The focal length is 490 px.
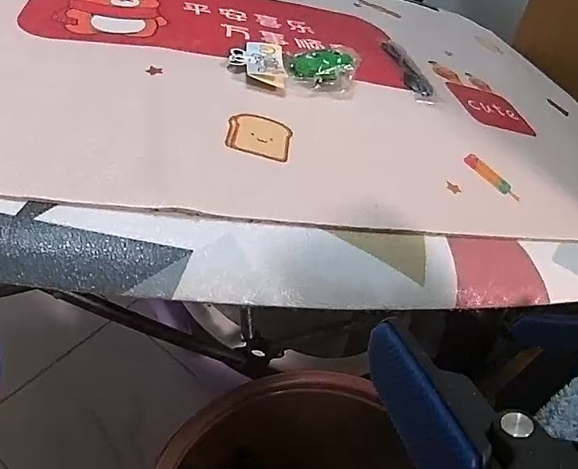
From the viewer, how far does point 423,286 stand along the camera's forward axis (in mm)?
267

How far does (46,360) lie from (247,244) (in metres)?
0.555

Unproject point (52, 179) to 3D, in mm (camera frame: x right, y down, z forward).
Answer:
(-118, -27, 224)

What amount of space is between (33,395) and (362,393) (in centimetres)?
47.6

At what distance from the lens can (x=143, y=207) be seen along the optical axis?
0.232m

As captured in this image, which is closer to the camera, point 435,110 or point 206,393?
point 435,110

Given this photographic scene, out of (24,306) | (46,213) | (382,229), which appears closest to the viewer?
(46,213)

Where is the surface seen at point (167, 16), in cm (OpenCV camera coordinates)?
(-10.4, -19.6, 40.0)

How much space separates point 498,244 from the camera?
1.008 feet

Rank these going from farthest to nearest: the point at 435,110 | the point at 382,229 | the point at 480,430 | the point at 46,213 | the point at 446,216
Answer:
the point at 435,110, the point at 446,216, the point at 382,229, the point at 46,213, the point at 480,430

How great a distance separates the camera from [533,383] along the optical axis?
740 mm

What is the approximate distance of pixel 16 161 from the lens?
223 mm

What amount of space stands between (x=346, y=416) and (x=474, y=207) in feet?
0.677

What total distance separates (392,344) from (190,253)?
13.6cm

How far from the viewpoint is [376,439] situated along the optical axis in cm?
41.3

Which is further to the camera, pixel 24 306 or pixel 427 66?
pixel 24 306

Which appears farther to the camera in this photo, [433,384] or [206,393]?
[206,393]

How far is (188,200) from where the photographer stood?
24.4 cm

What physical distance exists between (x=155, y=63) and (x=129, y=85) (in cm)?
4.1

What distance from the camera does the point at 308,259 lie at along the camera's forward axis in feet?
0.815

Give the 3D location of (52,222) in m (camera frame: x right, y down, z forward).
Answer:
(-0.109, -0.004, 0.209)

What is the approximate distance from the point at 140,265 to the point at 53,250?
0.041 m

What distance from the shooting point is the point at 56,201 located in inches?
8.52
